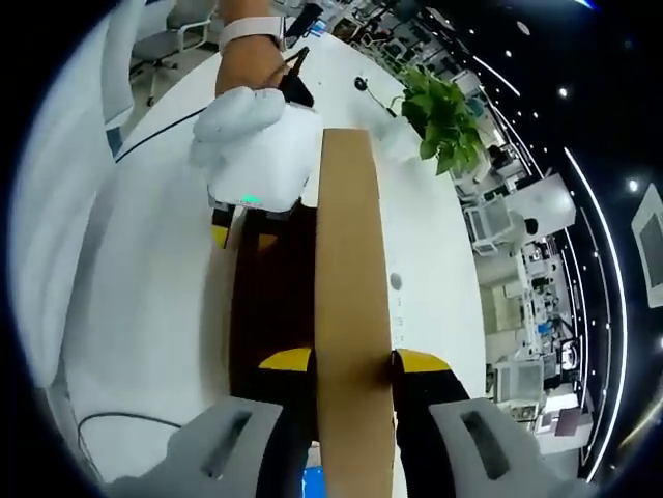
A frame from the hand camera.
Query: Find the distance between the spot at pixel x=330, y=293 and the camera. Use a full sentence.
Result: The spot at pixel x=330, y=293 appears at a camera distance of 11.4 centimeters.
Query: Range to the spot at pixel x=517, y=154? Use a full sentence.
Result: The camera's distance to the spot at pixel x=517, y=154 comes out to 426.6 centimeters.
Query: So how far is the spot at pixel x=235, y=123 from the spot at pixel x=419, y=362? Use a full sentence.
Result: Measured in 3D, the distance from the spot at pixel x=235, y=123 to the spot at pixel x=419, y=362 is 14.3 centimeters.
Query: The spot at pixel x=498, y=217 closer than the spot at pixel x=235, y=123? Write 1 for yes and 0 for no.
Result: 0
